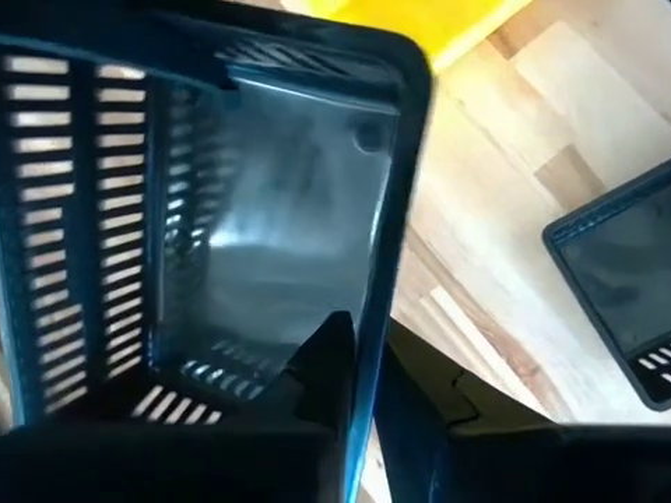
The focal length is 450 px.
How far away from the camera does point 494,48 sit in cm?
31.8

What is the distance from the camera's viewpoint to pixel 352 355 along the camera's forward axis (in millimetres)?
82

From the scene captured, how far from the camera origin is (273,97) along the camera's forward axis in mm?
141

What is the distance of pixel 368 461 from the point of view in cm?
32.2

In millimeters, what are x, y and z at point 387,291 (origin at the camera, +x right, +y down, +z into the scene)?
(9, 7, 82)

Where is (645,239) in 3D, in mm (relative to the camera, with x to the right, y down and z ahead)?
(199, -8, 293)

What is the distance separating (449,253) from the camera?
0.32 metres

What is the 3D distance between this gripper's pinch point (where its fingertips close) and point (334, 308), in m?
0.05

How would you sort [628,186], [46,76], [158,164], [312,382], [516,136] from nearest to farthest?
1. [312,382]
2. [46,76]
3. [158,164]
4. [628,186]
5. [516,136]

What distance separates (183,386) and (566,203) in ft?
0.87

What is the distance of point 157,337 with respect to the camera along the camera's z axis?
0.564 feet

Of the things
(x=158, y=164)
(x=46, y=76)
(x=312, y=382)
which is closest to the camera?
(x=312, y=382)

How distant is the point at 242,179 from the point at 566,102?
25.5 cm

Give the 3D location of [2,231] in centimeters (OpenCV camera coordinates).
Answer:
(-8.8, -0.5, 11.7)

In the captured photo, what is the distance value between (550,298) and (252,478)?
1.016 ft

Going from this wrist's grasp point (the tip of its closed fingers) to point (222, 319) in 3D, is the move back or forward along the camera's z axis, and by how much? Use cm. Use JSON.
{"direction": "forward", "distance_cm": 5.8}

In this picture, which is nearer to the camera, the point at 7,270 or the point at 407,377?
the point at 407,377

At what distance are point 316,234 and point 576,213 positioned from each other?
18.5 cm

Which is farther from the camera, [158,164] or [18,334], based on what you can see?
[158,164]

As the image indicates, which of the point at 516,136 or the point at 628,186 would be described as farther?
the point at 516,136

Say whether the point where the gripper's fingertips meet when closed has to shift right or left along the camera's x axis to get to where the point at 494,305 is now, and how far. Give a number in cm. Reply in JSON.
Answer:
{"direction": "right", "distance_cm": 10.1}

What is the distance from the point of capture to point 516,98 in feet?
1.03

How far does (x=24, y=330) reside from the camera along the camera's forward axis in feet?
0.42

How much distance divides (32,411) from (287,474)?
13.3 centimetres

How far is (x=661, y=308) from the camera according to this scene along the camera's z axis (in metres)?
0.29

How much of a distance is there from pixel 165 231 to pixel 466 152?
0.23 metres

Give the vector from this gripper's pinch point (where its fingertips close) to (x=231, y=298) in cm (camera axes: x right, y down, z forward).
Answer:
(-4.6, -0.3, 5.5)
